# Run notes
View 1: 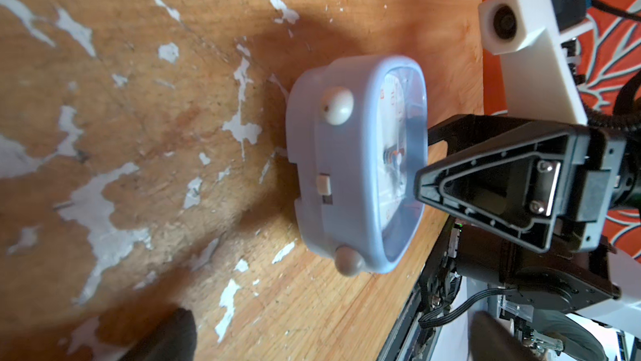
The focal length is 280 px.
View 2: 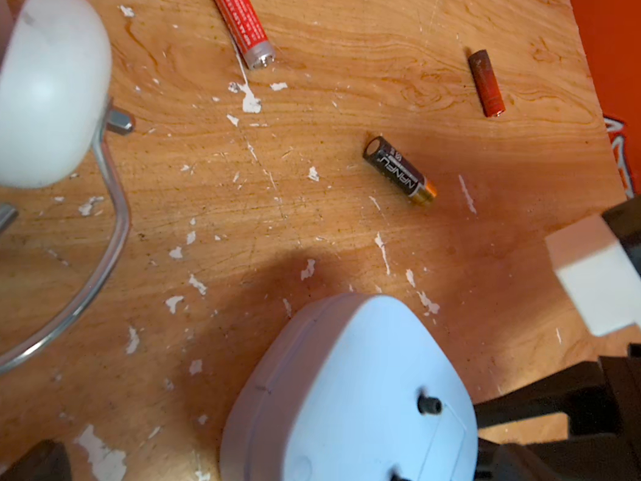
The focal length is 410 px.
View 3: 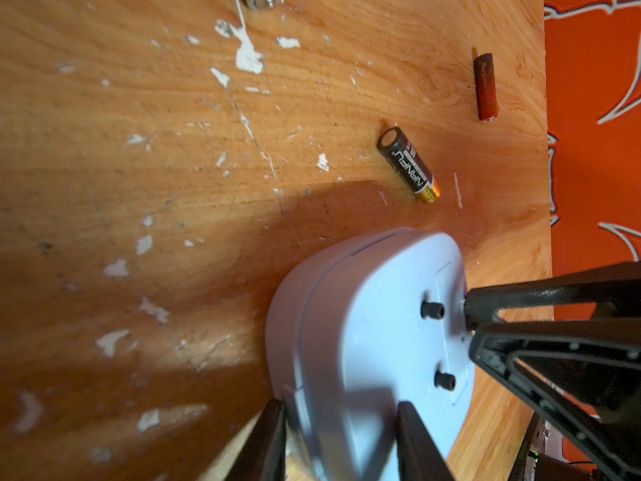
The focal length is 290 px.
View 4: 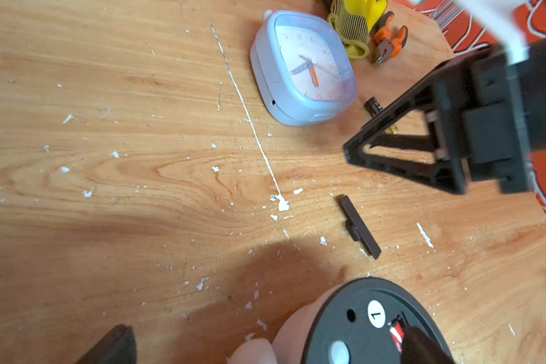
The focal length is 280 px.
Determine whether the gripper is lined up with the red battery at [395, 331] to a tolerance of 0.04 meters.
no
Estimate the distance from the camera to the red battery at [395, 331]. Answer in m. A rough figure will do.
0.16 meters
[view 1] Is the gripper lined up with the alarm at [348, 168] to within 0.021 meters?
no
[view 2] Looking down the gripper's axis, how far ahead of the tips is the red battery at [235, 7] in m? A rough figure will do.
0.14 meters
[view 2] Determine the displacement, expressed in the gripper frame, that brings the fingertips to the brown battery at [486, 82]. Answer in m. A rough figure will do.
right by 0.15 meters, up by 0.04 meters, forward by 0.27 meters
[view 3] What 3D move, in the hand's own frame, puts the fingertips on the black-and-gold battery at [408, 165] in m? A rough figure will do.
right by 0.03 meters, up by 0.06 meters, forward by 0.09 meters
